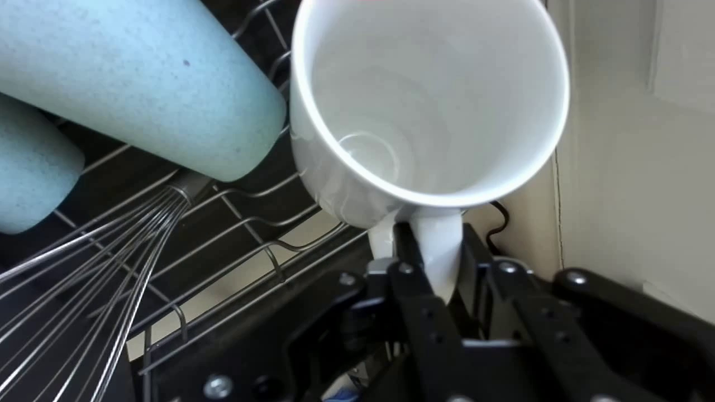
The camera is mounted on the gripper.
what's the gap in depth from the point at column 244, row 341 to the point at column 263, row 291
about 0.232 metres
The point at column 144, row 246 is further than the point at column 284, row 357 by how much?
about 0.207 metres
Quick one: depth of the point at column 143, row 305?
about 0.323 metres
